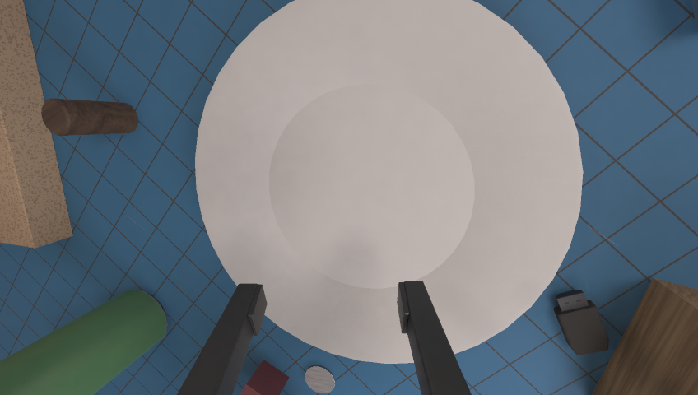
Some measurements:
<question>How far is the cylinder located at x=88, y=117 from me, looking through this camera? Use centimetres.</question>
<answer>About 19.5 centimetres from the camera.</answer>
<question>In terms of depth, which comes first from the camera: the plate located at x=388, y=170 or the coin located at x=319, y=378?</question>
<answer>The plate, I think.</answer>
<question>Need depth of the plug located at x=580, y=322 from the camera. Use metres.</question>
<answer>Depth: 0.177 metres.</answer>
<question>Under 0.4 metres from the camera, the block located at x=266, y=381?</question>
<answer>yes</answer>
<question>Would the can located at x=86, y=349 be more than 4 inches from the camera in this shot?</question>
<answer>yes</answer>
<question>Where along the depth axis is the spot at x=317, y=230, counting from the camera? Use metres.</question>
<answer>0.210 metres, roughly.</answer>
